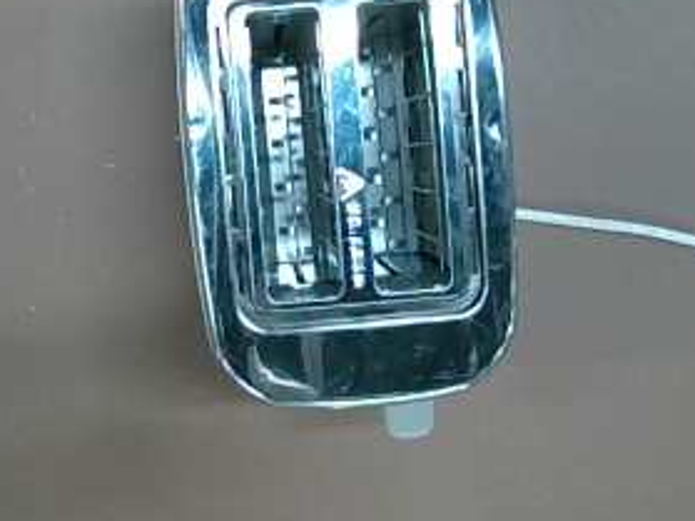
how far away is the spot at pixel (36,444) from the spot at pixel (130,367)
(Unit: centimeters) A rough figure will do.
~8 cm
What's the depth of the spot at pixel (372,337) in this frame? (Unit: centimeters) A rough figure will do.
~47 cm
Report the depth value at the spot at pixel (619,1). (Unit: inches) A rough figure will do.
~25 in
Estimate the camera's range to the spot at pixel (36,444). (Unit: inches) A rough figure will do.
~25 in
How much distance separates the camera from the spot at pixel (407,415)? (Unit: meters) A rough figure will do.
~0.52 m
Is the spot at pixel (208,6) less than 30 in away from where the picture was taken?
yes
